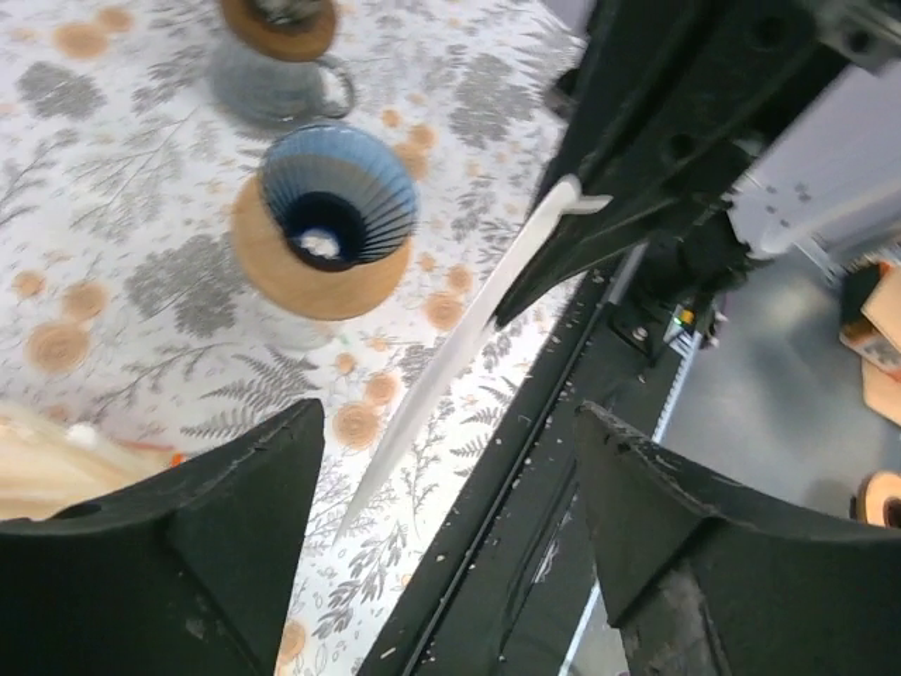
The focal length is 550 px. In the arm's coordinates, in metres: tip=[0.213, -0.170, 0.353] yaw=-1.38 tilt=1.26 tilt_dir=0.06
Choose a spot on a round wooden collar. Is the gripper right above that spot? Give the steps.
Round wooden collar: at (301, 42)
Spot straight below the gripper: (291, 506)
Gap right in the picture ~ -0.047 m
Gap up in the picture ~ 0.364 m
Picture right, in the arm's axes = (cos(yaw), sin(yaw)) = (cos(-1.38), sin(-1.38)) = (0.190, -0.982)
Picture up, in the arm's axes = (-sin(yaw), cos(yaw)) = (0.982, 0.190)
Move = gap right * picture right + gap up * picture up = -0.047 * (0.190, -0.982) + 0.364 * (0.982, 0.190) = (0.349, 0.115) m
Target = tip + move = (0.213, -0.170) + (0.349, 0.115) = (0.562, -0.055) m
Length of the move = sqrt(0.349**2 + 0.115**2) = 0.367 m
Lined up (within 0.02 m)? 0.367 >= 0.02, so no
